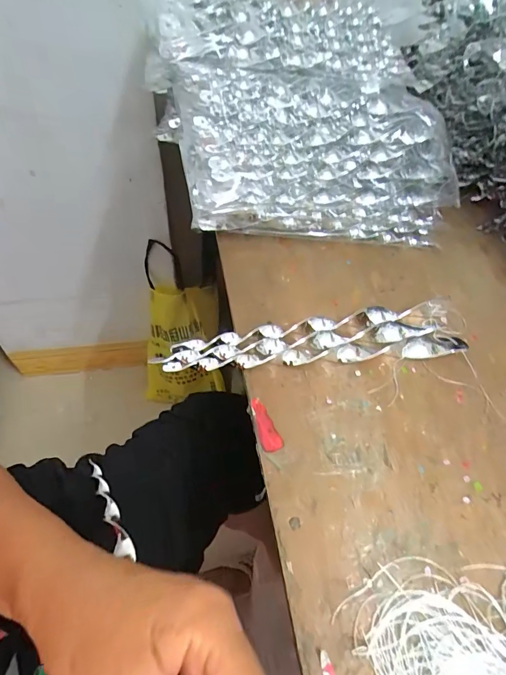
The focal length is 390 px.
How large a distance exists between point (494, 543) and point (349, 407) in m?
0.15

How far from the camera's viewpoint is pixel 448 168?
1.509 ft

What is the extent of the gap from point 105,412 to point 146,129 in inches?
44.74

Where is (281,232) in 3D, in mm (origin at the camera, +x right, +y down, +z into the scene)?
(33, -121, 448)

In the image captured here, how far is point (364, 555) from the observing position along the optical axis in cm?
27.9

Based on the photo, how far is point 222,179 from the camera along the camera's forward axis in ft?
1.18

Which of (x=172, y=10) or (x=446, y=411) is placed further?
(x=172, y=10)

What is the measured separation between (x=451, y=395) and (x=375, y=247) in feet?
0.65

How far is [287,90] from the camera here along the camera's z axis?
0.42 metres

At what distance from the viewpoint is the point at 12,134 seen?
62.6 centimetres

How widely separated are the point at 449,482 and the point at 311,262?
0.857ft

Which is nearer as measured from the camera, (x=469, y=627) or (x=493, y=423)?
(x=469, y=627)

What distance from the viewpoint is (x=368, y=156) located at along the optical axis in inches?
16.20

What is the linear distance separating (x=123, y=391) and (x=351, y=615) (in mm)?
1292

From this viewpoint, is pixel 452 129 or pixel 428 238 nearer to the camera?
pixel 428 238

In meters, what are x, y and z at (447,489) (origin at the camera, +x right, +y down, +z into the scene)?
(0.159, 0.124, 0.314)

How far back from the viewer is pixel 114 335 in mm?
1074

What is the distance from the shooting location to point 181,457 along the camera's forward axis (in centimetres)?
49.3

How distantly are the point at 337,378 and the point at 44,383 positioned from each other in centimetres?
128.3

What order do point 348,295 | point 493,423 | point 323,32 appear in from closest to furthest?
point 493,423
point 348,295
point 323,32

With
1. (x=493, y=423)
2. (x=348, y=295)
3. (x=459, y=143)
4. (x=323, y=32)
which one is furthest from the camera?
(x=459, y=143)

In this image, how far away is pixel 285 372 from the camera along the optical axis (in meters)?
0.36

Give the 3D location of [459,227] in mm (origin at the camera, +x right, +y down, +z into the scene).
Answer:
(270, -144, 503)
